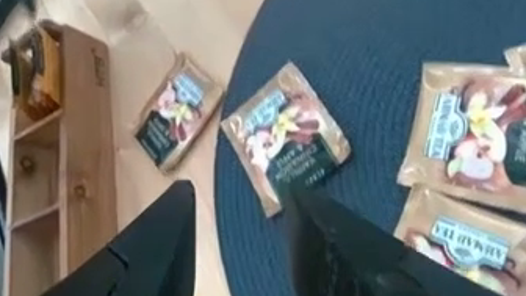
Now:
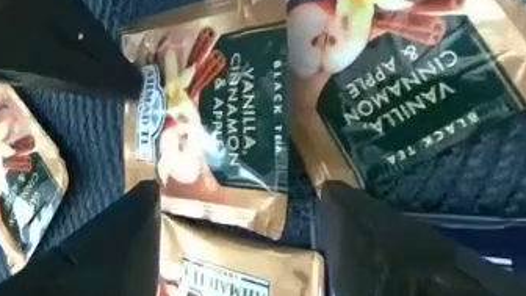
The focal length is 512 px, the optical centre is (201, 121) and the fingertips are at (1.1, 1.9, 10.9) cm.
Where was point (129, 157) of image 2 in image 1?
[413, 150]
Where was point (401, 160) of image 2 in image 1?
out of view
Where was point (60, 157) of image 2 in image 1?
[343, 138]
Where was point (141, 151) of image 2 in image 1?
[432, 150]
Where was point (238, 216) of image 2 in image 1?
[525, 207]
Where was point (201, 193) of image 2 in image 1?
[489, 187]
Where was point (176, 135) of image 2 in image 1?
[476, 146]
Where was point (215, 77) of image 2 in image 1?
[524, 117]
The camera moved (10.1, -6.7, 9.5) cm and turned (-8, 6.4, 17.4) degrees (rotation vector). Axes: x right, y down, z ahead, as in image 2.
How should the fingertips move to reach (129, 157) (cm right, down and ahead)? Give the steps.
Match in image 1: (413, 150)
Lens distortion: small
Without the rotation = (413, 150) rotated by (8, -6.4, -17.4) degrees = (340, 25)
Disparity in x = 340 − 129 = 211 px
Pixels from centre = 340 − 201 = 139 px
Depth = (focal length × move right − pixels from centre × move ahead) ÷ disparity = (512 × 10.1 − 139 × 9.5) ÷ 211 = (5171.2 − 1320.5) ÷ 211 = 3850.7 ÷ 211 = 18.2 cm
Right of the camera = (x − centre x) × depth ÷ focal length = (129 − 201) × 18.2 ÷ 512 = -2.6 cm
Down from the camera = (y − centre y) × depth ÷ focal length = (157 − 121) × 18.2 ÷ 512 = 1.3 cm
From the fingertips = (right, down, depth) − fingertips = (-2.6, 1.3, 18.2) − (1.1, 1.9, 10.9) = (-3.7, -0.6, 7.3) cm
Would closing now pinch that exact spot? no
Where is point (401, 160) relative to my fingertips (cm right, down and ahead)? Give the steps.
Match in image 1: out of view, so can't triangulate
Depth by eye ≈ 13.3 cm
Right of the camera = (x − centre x) × depth ÷ focal length = (401 − 201) × 13.3 ÷ 512 = 5.2 cm
Down from the camera = (y − centre y) × depth ÷ focal length = (160 − 121) × 13.3 ÷ 512 = 1.0 cm
From the fingertips = (right, down, depth) − fingertips = (5.2, 1.0, 13.3) − (1.1, 1.9, 10.9) = (4.1, -0.9, 2.4) cm
Would closing now pinch that exact spot? no
